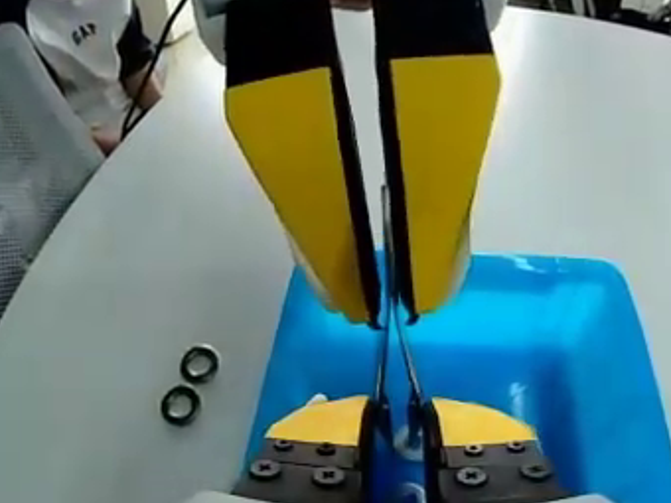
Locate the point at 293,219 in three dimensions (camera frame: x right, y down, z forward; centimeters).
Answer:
(-0.7, -0.5, 7.2)

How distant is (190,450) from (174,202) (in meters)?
0.166

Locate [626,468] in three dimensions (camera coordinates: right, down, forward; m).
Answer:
(0.090, 0.075, 0.098)

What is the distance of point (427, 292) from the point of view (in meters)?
0.071

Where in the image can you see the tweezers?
[379, 369]

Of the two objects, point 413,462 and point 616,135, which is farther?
point 616,135

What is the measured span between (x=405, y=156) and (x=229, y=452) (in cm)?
14.0

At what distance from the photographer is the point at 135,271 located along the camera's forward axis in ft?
0.736

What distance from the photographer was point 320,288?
2.97 inches

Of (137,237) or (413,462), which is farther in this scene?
(137,237)

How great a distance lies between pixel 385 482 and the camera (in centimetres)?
13.6

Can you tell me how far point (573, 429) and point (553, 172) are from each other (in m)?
0.184

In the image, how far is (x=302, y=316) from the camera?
143 mm

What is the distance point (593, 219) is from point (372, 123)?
0.180 metres

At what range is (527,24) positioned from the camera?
502 mm

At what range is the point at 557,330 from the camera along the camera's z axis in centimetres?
15.4

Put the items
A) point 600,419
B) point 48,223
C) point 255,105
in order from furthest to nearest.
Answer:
point 48,223, point 600,419, point 255,105

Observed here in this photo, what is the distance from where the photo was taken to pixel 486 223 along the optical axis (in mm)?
227
